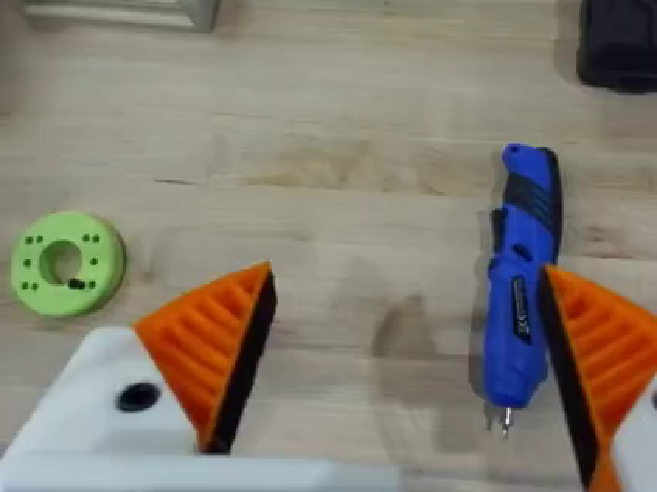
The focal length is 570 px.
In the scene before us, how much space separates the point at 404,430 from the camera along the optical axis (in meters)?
0.444

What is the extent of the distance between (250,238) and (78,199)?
0.160m

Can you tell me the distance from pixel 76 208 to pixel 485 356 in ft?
1.218

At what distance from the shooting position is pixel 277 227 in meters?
0.491

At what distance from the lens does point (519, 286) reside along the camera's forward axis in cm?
40.7

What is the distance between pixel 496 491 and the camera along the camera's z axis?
424 mm

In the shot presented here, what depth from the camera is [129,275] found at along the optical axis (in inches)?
19.90

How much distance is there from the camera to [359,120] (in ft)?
1.628

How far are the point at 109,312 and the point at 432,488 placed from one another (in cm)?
30.3

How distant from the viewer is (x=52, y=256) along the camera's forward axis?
1.670 ft

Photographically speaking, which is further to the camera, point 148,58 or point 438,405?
point 148,58

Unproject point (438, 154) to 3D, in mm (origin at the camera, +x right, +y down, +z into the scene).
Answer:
(94, -79, 479)

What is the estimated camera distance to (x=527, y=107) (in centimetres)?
47.3

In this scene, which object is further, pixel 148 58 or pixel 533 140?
pixel 148 58

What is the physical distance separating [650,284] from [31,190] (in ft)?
1.754

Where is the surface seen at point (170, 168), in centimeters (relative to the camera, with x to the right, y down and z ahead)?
(-13.8, -6.8, 51.7)

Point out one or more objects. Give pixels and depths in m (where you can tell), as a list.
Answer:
- blue screwdriver [522, 277]: 0.409 m
- green ring [70, 261]

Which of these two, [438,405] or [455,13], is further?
[455,13]
